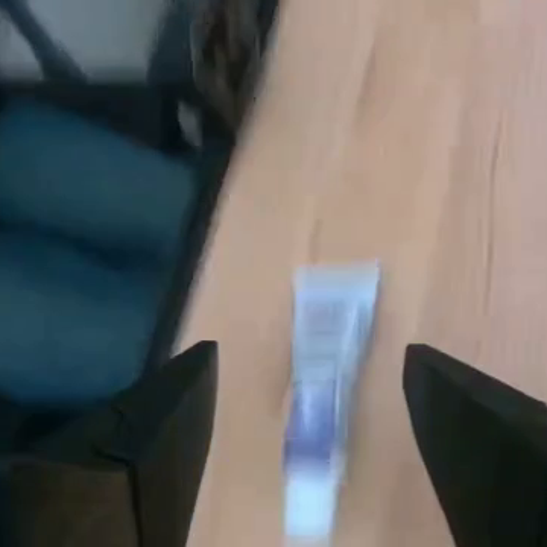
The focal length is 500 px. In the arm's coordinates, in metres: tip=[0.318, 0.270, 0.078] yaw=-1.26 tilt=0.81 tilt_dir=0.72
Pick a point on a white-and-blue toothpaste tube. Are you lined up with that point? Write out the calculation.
White-and-blue toothpaste tube: at (322, 386)
Spot straight below the gripper: (396, 404)
Error right in the picture ≈ -0.023 m
Error up in the picture ≈ 0.005 m
Picture right, in the arm's axes = (cos(yaw), sin(yaw)) = (cos(-1.26), sin(-1.26)) = (0.306, -0.952)
Picture up, in the arm's axes = (-sin(yaw), cos(yaw)) = (0.952, 0.306)
Move = error right × picture right + error up × picture up = -0.023 × (0.306, -0.952) + 0.005 × (0.952, 0.306) = (-0.002, 0.023) m
New position = tip + move = (0.318, 0.270) + (-0.002, 0.023) = (0.316, 0.293) m
Length of the move = √((-0.002)² + 0.023²) = 0.023 m
Lined up (within 0.02 m)? 0.023 ≥ 0.02, so no
